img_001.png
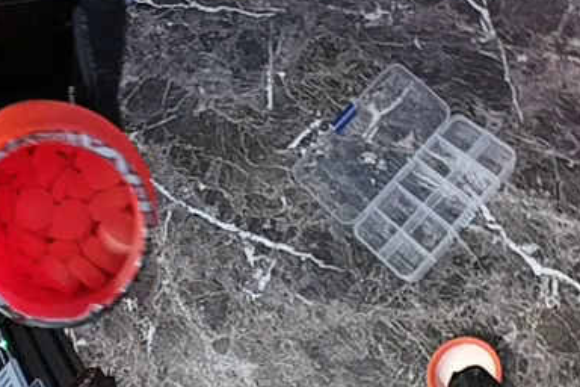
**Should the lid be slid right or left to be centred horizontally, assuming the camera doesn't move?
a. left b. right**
a. left

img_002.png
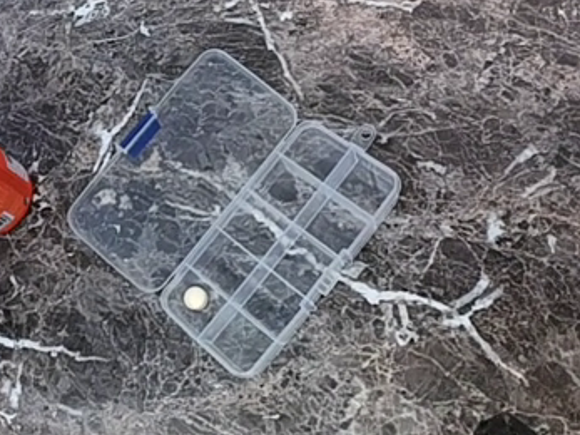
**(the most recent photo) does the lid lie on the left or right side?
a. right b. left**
b. left

